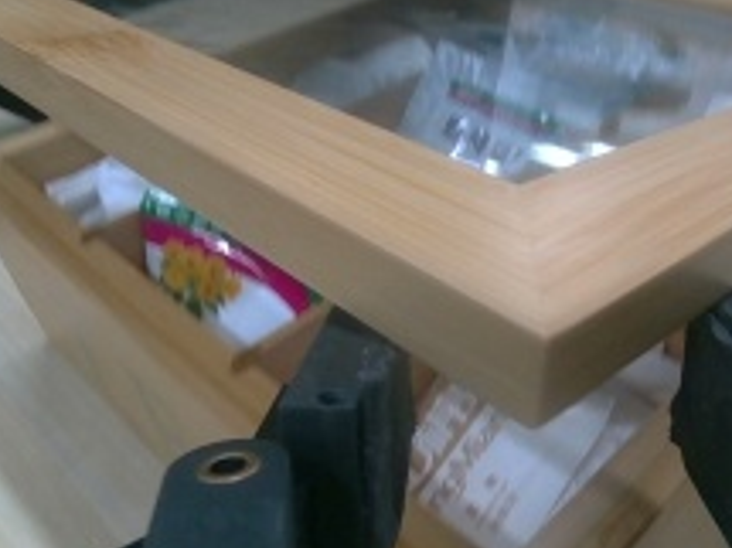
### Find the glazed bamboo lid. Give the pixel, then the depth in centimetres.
column 508, row 243, 7.7 centimetres

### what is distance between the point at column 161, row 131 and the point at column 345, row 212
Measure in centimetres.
3.6 centimetres.

